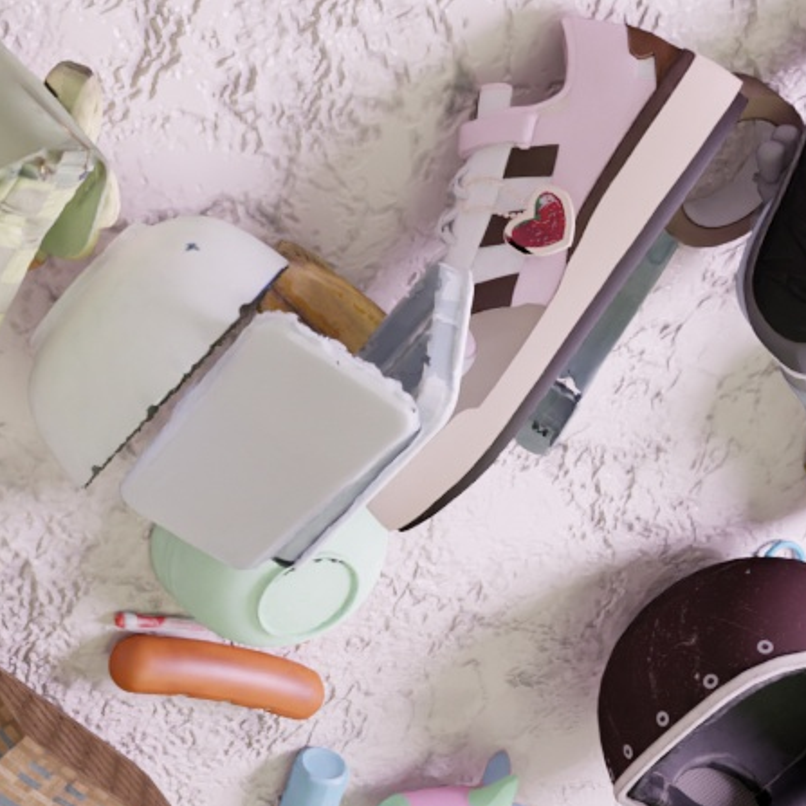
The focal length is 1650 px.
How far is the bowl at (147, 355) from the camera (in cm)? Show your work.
Edges: (247, 231), (47, 446)
Real size ≈ 14.6 cm
Apparent size = √((247 − 47)² + (446 − 231)²) = 294 px
Distance from the camera = focal length × real size ÷ apparent size = 1650 × 14.6 ÷ 294 = 81.9 cm
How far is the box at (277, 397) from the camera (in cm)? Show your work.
Edges: (451, 265), (190, 547)
Real size ≈ 19.6 cm
Apparent size = √((451 − 190)² + (547 − 265)²) = 384 px
Distance from the camera = focal length × real size ÷ apparent size = 1650 × 19.6 ÷ 384 = 84.2 cm
